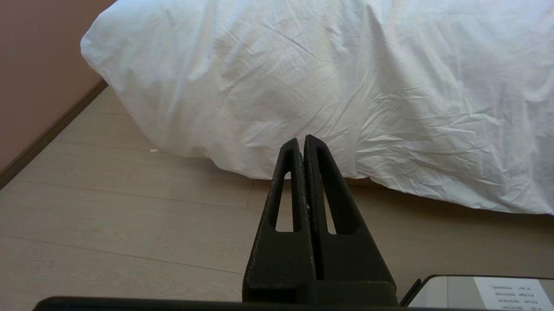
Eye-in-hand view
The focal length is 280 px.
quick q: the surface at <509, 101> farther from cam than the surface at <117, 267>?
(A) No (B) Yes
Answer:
(A) No
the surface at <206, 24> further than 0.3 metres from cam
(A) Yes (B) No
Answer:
(A) Yes
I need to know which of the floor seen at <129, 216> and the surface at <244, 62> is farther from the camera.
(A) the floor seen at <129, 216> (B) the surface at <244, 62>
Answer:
(A) the floor seen at <129, 216>
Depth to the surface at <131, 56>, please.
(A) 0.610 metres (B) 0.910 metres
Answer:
(A) 0.610 metres
